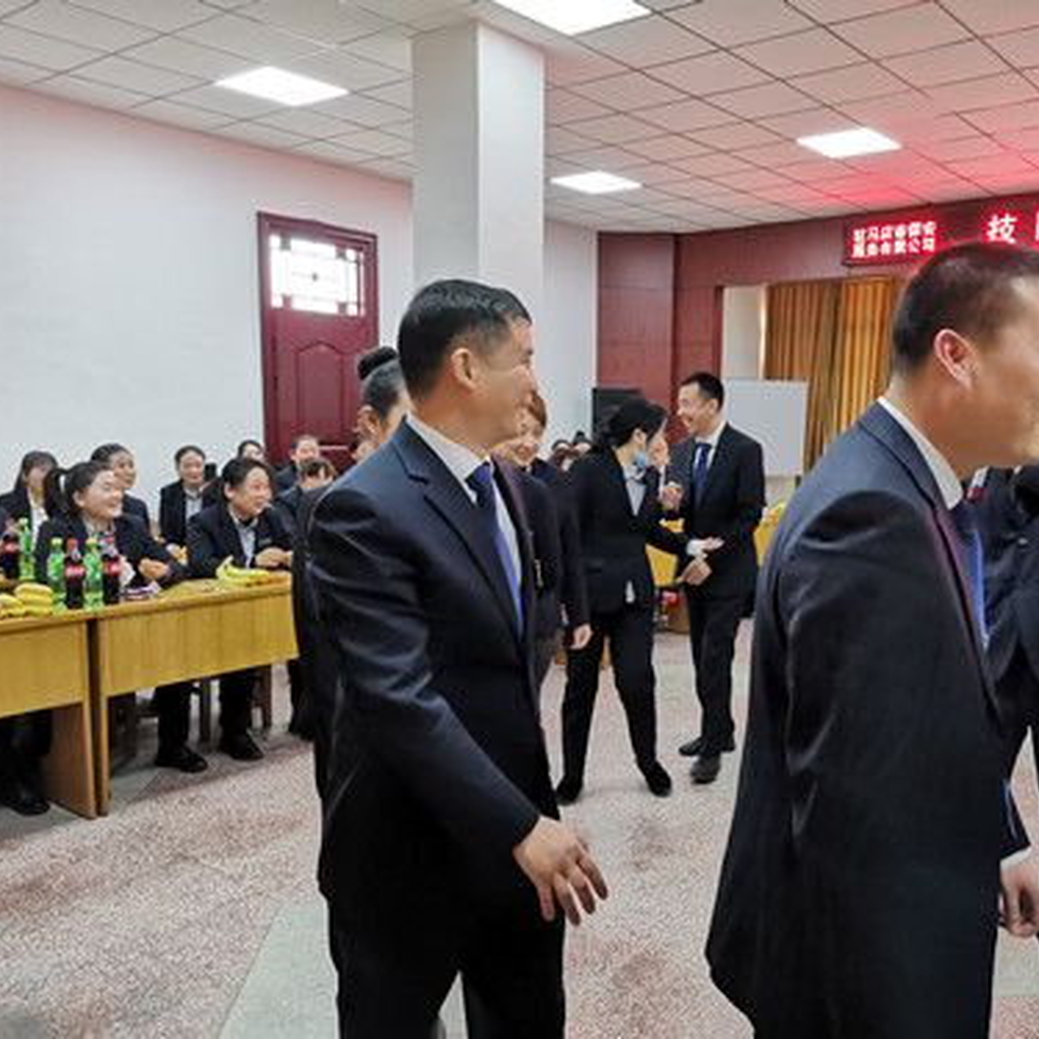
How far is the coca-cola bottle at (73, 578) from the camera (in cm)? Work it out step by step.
Edge pixels: (74, 538), (73, 608)
Real span: about 26.2 cm
Span in the image = sqrt((74 - 73)^2 + (608 - 538)^2) = 70 px
Focal length: about 1040 px
Depth = focal length * real span / span in the image = 1040 * 26.2 / 70 = 389.3 cm
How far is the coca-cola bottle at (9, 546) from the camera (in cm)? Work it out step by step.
Edge pixels: (11, 520), (8, 579)
Real span: about 25.6 cm
Span in the image = sqrt((11 - 8)^2 + (579 - 520)^2) = 59 px
Depth = focal length * real span / span in the image = 1040 * 25.6 / 59 = 451.3 cm
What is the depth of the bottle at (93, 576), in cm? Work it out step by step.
Edge pixels: (92, 535), (93, 608)
Real span: about 27.4 cm
Span in the image = sqrt((93 - 92)^2 + (608 - 535)^2) = 73 px
Depth = focal length * real span / span in the image = 1040 * 27.4 / 73 = 390.4 cm
